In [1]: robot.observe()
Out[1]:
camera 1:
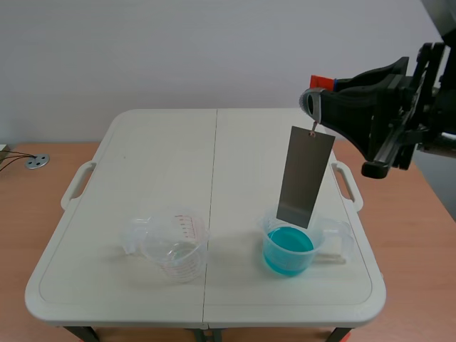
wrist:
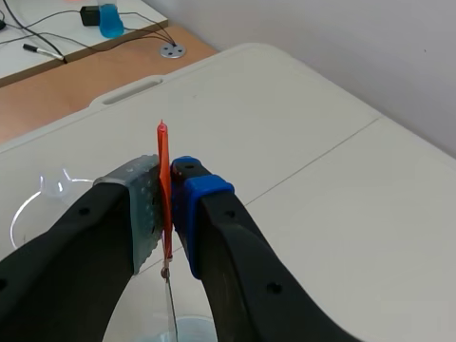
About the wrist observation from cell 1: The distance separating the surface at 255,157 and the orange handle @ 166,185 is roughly 38.6 cm.
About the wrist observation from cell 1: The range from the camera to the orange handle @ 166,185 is 12.0 cm.
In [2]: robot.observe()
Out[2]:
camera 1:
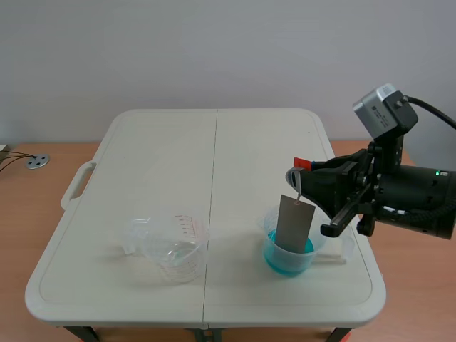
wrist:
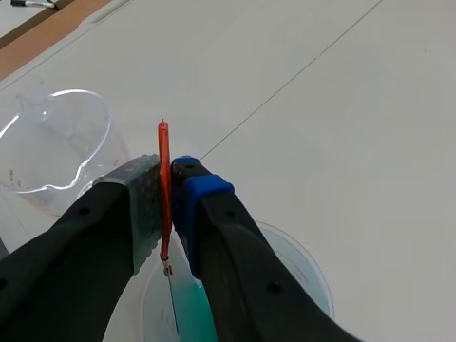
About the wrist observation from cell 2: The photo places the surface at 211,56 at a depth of 40.4 cm.
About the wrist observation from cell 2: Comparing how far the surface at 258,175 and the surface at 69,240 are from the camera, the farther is the surface at 258,175.
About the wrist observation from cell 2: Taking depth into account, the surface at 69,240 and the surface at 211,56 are 35.8 cm apart.
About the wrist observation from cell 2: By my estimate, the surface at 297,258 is 20.3 cm from the camera.
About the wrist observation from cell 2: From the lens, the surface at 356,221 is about 29.1 cm away.
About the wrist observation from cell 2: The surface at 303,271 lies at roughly 20.1 cm from the camera.
